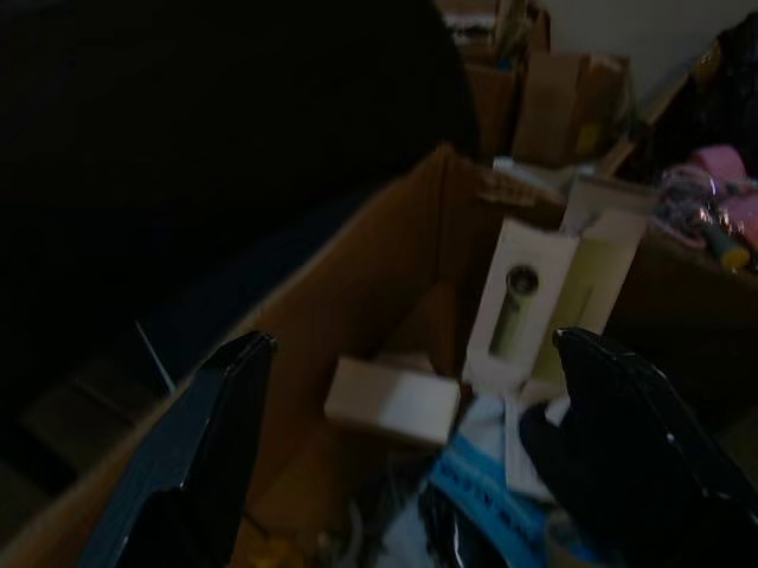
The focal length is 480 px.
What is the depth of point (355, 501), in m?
0.36
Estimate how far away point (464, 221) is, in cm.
40.8
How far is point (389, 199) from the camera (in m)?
0.35
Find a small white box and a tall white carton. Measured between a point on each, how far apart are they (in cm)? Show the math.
Small white box: at (391, 400), depth: about 35.7 cm
Tall white carton: at (540, 296), depth: about 34.6 cm
Gap across the image: about 13.2 cm
Depth gap = 35.7 - 34.6 = 1.1 cm
Total distance = sqrt(gap across the image^2 + depth gap^2) = sqrt(13.2^2 + 1.1^2) = 13.2 cm
